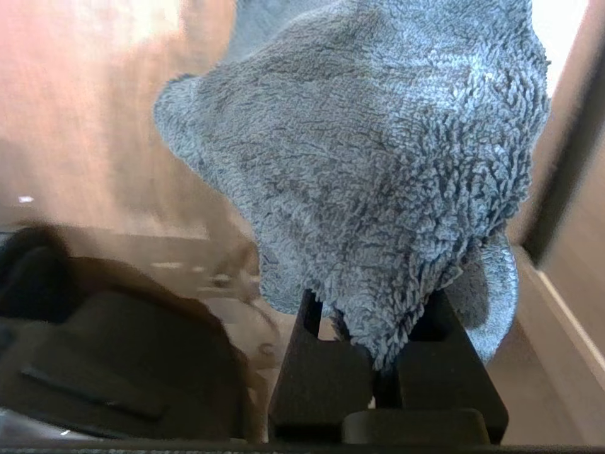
From this vantage point, how far off is pixel (103,231)? Use m.
=> About 0.505 metres
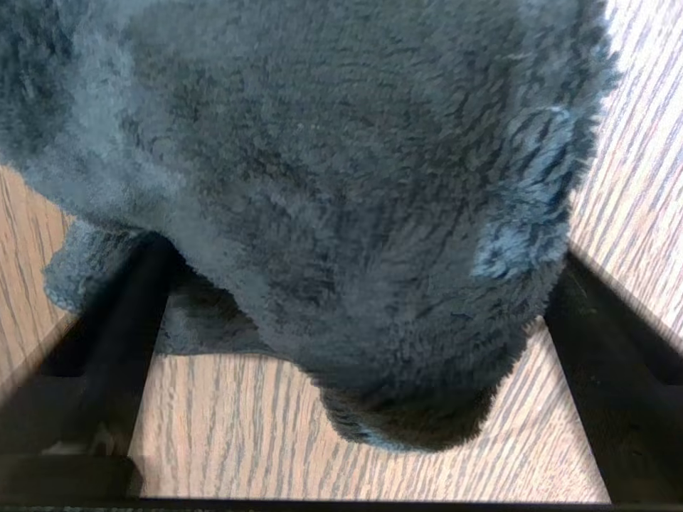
From this vantage point, how far off is pixel (353,451)? Use m.
=> About 0.207 metres
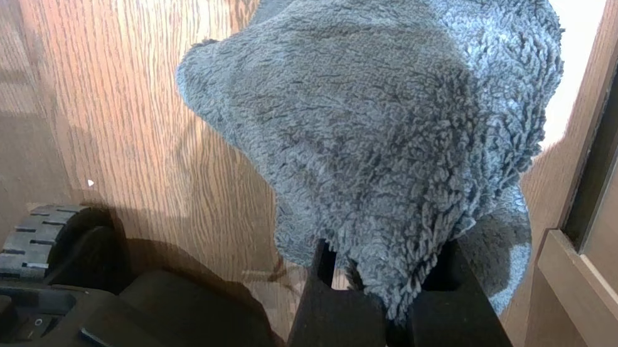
From this vantage point, how far off is the wheel at (24,242)? Use m.
=> About 0.437 metres
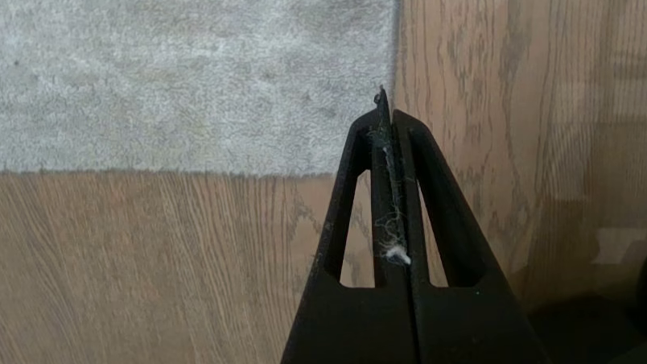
From this vantage point, how far off is pixel (181,96)? Use m.
=> About 0.470 metres
